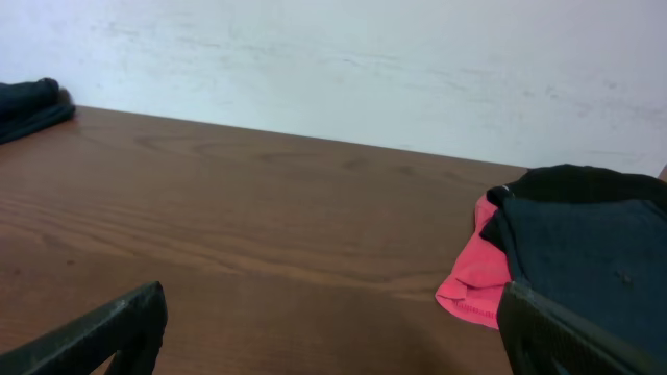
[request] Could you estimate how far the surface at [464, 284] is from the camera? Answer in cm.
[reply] The camera is 32.3 cm from the surface at [464, 284].
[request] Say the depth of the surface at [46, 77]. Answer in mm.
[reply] It's about 595 mm away.
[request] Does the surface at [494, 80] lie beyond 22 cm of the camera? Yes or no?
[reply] Yes
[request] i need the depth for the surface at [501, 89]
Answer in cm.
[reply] It's roughly 52.7 cm from the lens.
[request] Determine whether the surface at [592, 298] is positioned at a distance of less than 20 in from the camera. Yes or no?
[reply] Yes
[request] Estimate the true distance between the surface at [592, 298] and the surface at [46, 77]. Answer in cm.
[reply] Close to 85.2 cm.
